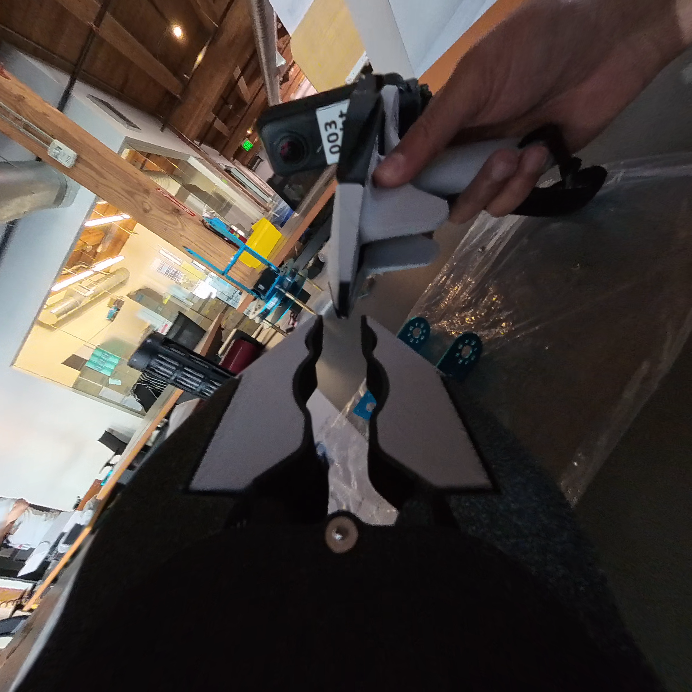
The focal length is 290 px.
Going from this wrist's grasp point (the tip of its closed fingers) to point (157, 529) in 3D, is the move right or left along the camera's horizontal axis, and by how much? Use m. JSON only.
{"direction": "left", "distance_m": 0.036}

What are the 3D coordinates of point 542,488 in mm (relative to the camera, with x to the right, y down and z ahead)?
(43, 31, 63)

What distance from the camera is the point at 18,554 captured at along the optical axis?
3.090m

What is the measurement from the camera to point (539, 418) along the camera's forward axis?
14.2 centimetres

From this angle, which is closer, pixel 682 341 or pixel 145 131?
pixel 682 341

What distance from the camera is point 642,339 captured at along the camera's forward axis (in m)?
0.128

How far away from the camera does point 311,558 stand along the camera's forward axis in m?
0.048

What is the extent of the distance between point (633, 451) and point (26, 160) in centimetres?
489.0

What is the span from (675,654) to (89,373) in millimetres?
5926

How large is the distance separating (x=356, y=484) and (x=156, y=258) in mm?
4956

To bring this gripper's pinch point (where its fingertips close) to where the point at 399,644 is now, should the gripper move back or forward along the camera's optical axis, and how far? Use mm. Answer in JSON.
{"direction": "back", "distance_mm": 113}

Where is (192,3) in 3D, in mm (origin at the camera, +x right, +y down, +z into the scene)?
(-2251, -5023, 4261)

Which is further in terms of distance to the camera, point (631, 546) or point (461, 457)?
point (631, 546)

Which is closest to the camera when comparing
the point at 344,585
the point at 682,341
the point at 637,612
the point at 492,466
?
the point at 344,585

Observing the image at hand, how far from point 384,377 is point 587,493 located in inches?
3.82

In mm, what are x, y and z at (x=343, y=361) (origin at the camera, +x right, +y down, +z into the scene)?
(-3, 17, 325)

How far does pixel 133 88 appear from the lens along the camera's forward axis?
4375 mm

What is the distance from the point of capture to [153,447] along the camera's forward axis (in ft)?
5.842

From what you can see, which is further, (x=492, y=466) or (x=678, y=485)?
(x=678, y=485)

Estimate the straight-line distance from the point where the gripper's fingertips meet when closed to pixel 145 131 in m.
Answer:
5.521

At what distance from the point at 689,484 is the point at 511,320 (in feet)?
0.353

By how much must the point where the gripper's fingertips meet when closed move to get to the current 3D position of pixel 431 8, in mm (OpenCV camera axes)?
(136, -519, 306)

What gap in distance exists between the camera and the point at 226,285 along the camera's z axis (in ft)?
13.831

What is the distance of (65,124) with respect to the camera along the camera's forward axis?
2.003 metres

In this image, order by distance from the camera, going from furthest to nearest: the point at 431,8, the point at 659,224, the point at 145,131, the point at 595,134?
the point at 145,131, the point at 431,8, the point at 595,134, the point at 659,224

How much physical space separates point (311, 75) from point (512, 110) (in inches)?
49.65

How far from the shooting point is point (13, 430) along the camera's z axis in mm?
4460
